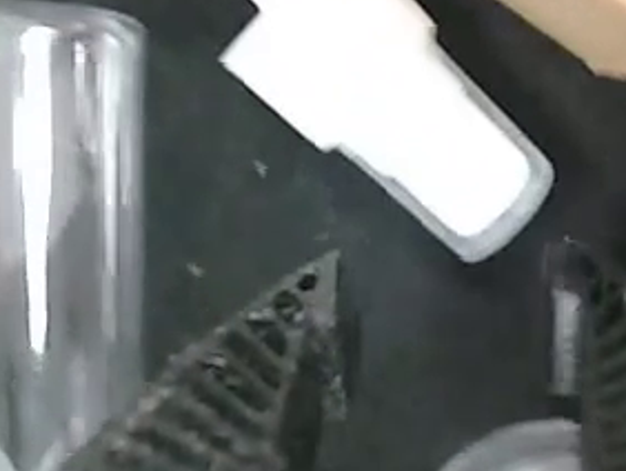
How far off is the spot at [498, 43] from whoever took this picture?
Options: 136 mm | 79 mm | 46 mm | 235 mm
136 mm
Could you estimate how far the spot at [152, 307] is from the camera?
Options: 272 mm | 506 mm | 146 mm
146 mm
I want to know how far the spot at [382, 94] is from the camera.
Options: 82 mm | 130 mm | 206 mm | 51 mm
130 mm
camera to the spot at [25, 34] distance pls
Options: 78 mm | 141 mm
141 mm
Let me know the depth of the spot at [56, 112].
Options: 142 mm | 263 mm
142 mm
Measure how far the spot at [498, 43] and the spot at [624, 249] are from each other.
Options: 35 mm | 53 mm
35 mm
